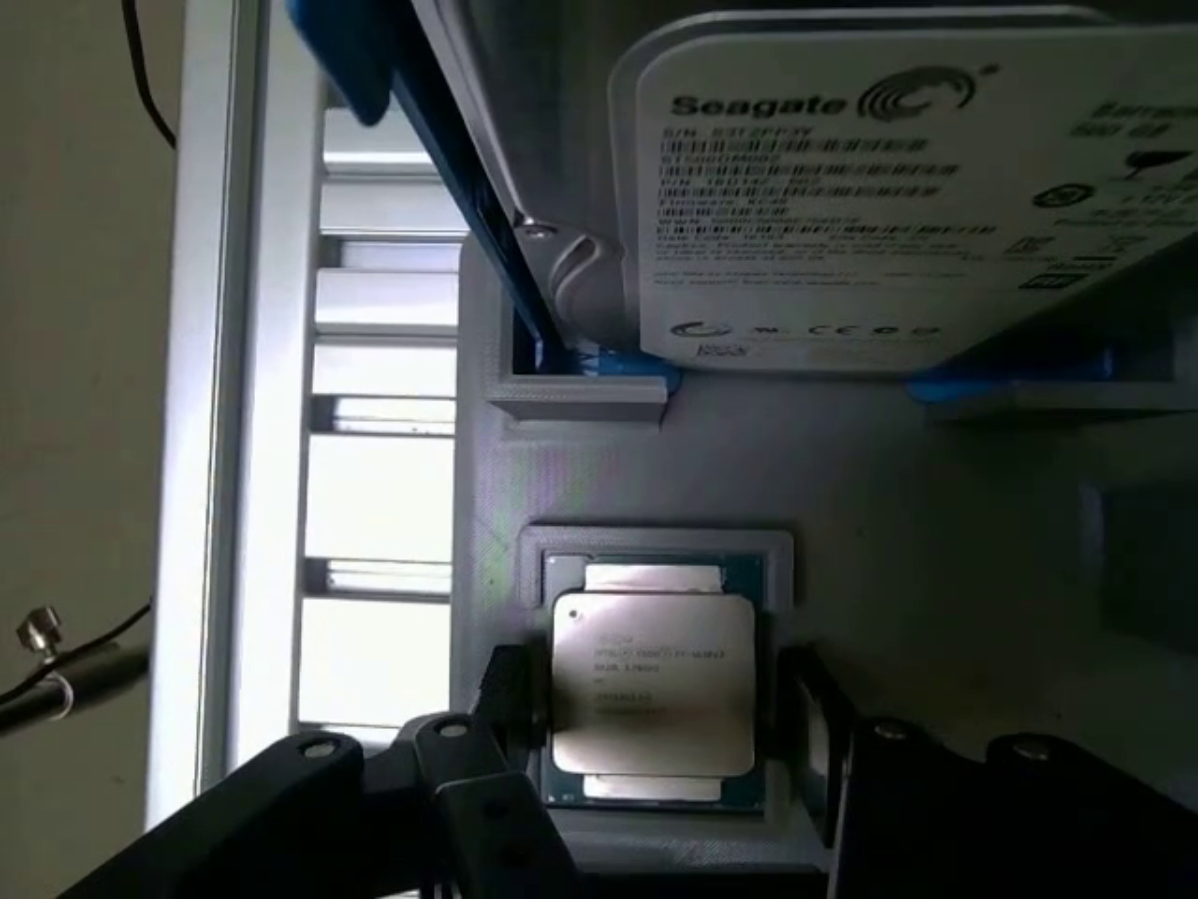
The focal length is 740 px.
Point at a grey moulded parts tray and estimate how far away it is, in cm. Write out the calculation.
Pixel: (949, 551)
Edge pixels: (456, 473), (1103, 561)
Size in the image = sqrt((1103 - 456)^2 + (561 - 473)^2) = 653 px
Physical size ≈ 14.3 cm
Depth = focal length * physical size / size in the image = 740 * 14.3 / 653 = 16.2 cm
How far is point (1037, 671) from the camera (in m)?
0.16
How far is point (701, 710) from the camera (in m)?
0.15
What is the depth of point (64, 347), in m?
1.05
